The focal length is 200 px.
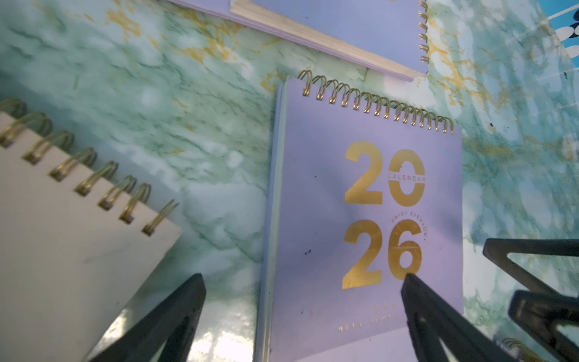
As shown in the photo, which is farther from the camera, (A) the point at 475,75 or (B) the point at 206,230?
(A) the point at 475,75

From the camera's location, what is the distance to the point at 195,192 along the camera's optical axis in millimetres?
102

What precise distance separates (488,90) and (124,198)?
313 millimetres

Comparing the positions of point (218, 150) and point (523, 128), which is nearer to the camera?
point (218, 150)

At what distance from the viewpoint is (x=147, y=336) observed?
0.205 ft

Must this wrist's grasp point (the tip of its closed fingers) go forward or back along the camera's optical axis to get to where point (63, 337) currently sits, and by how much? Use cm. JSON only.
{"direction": "back", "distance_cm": 2.0}

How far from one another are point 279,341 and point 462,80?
250 millimetres

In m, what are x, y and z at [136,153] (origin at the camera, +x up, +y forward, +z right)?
(0.007, 0.093, -0.075)

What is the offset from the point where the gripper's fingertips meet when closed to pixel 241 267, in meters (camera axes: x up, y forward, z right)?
(0.001, 0.014, -0.031)

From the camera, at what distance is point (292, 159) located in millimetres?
113

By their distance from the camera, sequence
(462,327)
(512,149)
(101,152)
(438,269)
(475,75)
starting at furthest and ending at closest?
(512,149) → (475,75) → (438,269) → (101,152) → (462,327)

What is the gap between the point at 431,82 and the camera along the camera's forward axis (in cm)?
17.6

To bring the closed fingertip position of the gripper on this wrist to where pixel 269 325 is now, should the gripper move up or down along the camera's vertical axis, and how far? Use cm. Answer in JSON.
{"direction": "down", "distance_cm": 2.4}

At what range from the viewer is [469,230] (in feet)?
0.616

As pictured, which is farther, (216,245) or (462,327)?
(216,245)

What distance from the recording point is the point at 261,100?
0.117m

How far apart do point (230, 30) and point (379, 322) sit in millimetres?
190

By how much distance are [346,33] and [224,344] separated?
176 millimetres

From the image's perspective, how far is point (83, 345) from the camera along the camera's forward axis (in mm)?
77

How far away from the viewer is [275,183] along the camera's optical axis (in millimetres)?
110

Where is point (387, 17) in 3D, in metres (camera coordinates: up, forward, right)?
(0.101, 0.142, 0.061)

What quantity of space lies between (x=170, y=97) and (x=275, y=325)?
0.395ft

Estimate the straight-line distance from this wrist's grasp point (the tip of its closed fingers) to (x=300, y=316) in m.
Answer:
0.029

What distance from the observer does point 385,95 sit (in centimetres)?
15.3

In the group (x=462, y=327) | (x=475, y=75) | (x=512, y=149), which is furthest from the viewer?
(x=512, y=149)

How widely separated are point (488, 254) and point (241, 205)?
215 millimetres

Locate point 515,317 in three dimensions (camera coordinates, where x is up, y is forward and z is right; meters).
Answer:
(-0.071, 0.103, 0.110)
